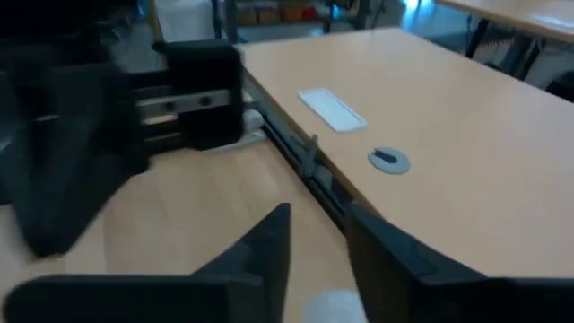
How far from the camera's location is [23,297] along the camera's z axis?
3.5 centimetres

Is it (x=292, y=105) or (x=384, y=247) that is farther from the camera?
(x=292, y=105)

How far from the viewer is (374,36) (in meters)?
0.992

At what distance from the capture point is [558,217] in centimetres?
44.1

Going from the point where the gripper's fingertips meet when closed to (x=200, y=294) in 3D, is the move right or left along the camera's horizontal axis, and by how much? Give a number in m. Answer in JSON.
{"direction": "left", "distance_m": 0.021}

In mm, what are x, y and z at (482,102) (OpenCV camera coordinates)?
(468, -143, 697)

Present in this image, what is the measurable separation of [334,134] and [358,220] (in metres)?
0.487

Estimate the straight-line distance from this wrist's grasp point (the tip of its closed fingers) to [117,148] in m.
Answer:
0.108

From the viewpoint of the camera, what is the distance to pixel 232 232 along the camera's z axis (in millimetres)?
391

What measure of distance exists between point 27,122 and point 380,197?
426mm

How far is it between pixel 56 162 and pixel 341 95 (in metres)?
0.627

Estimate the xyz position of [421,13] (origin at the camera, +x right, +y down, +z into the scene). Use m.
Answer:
(1.332, -1.503, 2.914)

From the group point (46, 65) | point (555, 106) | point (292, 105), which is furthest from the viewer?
point (555, 106)

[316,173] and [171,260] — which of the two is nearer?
[171,260]

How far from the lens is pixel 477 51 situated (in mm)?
2553

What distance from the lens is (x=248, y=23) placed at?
1978mm

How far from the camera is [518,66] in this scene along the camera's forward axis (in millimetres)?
1687

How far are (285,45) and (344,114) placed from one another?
1.270 feet

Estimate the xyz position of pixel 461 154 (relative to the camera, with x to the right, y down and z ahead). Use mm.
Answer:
(323, -13, 542)

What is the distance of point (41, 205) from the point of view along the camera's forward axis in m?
0.096

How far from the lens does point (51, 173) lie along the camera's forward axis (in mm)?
105

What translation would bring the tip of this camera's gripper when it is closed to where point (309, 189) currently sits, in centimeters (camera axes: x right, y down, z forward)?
(2.2, 2.5, 34.4)

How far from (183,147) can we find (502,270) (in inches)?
19.97

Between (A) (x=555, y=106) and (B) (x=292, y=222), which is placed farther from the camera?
(A) (x=555, y=106)

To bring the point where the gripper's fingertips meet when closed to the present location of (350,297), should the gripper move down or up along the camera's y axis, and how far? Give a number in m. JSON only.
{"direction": "down", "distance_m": 0.139}

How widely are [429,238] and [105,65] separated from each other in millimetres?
412

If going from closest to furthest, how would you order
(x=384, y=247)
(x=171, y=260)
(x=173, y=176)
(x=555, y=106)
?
(x=384, y=247)
(x=171, y=260)
(x=173, y=176)
(x=555, y=106)
